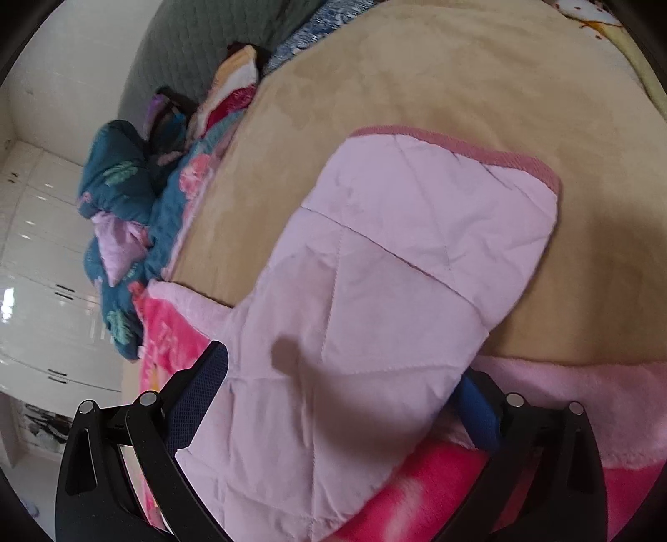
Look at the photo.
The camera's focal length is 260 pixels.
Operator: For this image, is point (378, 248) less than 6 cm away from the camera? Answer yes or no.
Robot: no
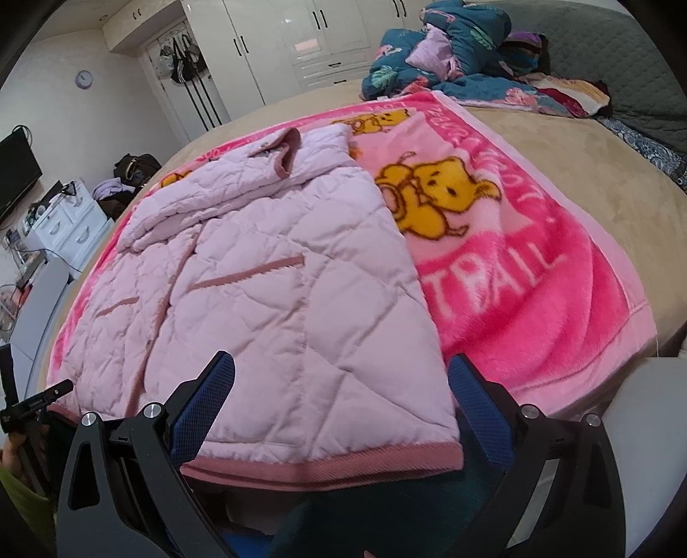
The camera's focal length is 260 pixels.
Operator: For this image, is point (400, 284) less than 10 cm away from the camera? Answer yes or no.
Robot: no
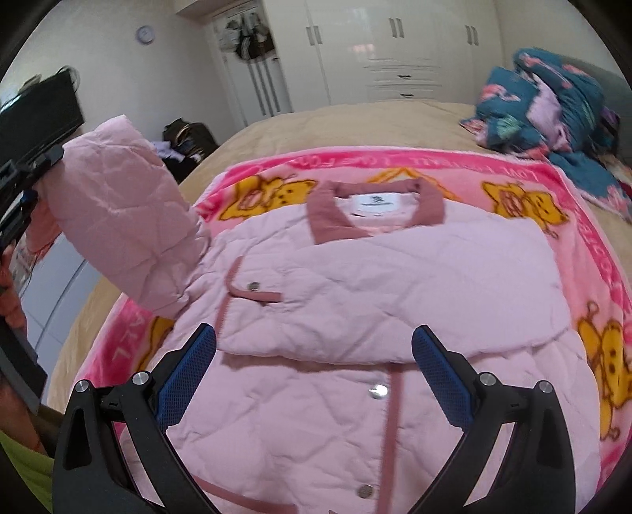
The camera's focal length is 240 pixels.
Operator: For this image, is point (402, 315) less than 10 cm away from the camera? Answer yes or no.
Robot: no
